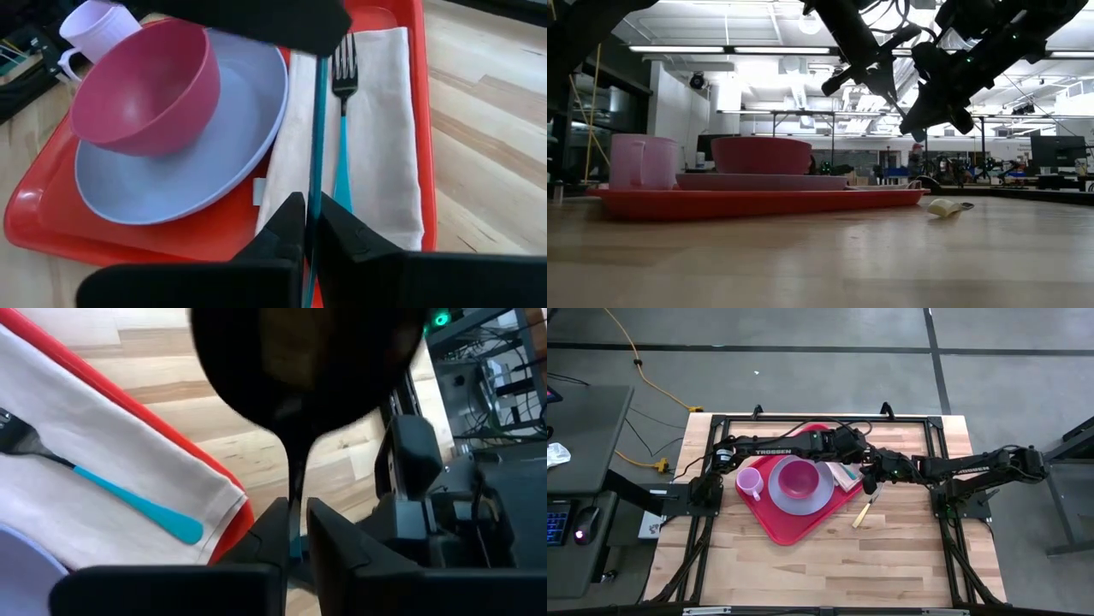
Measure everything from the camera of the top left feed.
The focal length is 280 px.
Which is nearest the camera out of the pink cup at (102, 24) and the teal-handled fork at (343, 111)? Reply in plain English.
Checking the pink cup at (102, 24) against the teal-handled fork at (343, 111), the one with less depth is the teal-handled fork.
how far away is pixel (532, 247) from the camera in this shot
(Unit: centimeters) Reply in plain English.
The z-distance from the camera to pixel (532, 247) is 17.4 cm.
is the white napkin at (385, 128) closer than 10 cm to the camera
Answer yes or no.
no
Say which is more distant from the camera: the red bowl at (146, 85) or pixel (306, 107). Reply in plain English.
Out of the red bowl at (146, 85) and pixel (306, 107), the one further from the camera is the red bowl at (146, 85).
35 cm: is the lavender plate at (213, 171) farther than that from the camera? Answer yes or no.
no
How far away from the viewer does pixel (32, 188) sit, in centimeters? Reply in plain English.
Relative to the camera, pixel (32, 188) sits at a depth of 33.9 cm.
